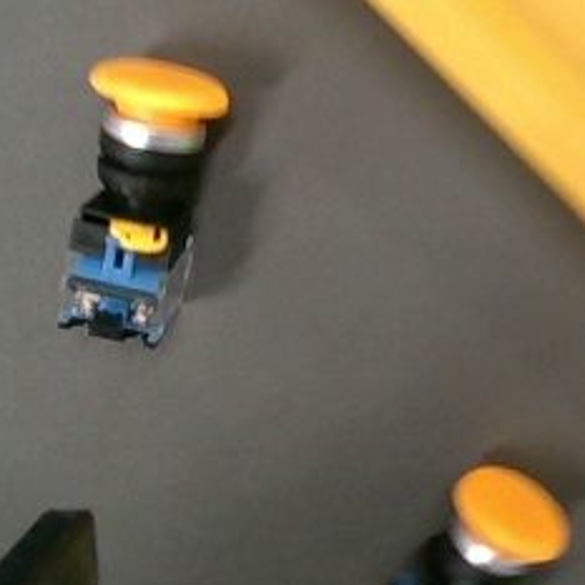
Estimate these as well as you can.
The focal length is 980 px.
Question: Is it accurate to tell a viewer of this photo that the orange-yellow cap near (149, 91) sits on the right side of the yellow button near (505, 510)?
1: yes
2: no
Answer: 2: no

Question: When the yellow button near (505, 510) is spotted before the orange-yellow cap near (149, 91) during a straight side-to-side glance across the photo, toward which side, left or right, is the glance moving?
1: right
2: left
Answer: 2: left

